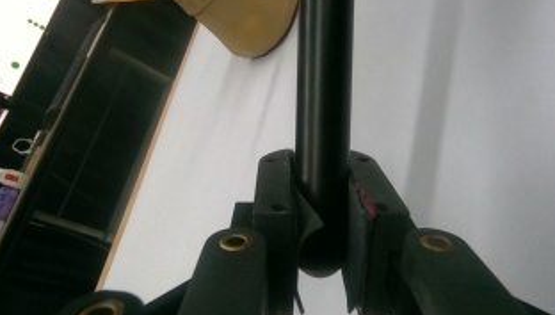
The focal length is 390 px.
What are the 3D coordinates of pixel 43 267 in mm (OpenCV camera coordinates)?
(-906, 428, 1477)

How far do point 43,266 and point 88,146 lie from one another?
49.3cm

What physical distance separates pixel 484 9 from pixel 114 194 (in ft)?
5.505

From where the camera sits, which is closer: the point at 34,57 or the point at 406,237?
the point at 406,237

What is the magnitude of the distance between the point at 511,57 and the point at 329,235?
10.7cm

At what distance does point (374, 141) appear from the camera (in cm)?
18.1

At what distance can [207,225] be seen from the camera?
0.897 ft

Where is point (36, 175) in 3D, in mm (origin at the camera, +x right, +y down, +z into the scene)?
(-634, 47, 1008)

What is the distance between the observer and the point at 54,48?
1.491 metres

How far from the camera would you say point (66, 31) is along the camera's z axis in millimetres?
1508

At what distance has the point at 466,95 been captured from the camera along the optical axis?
153 mm

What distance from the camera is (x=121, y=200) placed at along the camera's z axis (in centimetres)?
165.0

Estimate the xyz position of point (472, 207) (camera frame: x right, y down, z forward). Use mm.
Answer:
(67, 17, 132)

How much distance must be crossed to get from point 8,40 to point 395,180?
63.78 inches

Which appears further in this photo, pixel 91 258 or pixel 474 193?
pixel 91 258

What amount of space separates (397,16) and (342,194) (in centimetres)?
14.8

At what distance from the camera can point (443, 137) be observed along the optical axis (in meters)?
0.152

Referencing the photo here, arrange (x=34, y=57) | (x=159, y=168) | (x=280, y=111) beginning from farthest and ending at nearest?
(x=34, y=57)
(x=159, y=168)
(x=280, y=111)

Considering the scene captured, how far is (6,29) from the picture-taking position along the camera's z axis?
1.356m

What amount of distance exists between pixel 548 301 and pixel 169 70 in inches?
72.57

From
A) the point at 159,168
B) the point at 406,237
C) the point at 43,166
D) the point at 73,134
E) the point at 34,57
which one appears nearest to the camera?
the point at 406,237

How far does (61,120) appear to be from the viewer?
1.062 m

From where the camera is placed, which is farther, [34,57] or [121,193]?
[121,193]
